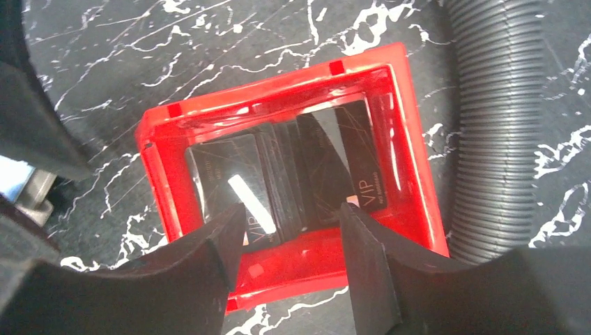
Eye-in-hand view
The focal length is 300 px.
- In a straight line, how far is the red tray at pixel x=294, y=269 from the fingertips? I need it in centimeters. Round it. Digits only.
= 5
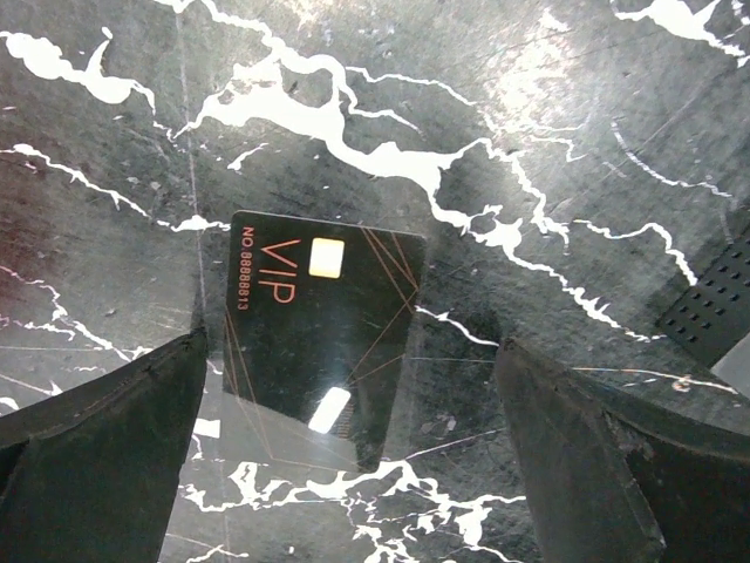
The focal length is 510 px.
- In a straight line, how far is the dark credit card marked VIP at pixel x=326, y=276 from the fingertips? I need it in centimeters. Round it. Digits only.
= 2
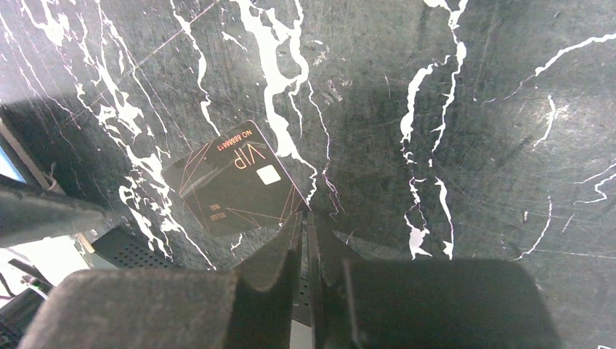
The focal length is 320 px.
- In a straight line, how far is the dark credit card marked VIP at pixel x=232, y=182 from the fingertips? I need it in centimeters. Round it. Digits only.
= 4
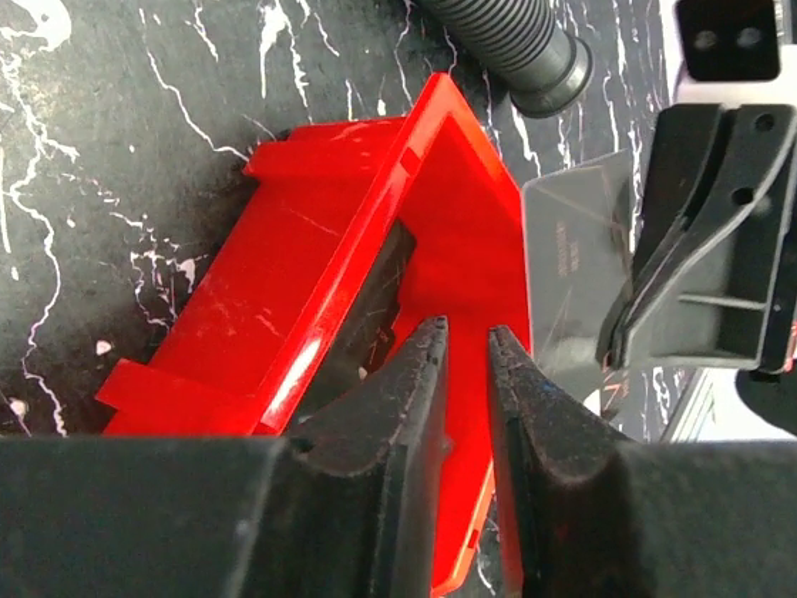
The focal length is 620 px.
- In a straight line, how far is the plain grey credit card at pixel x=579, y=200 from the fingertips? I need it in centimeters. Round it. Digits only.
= 5
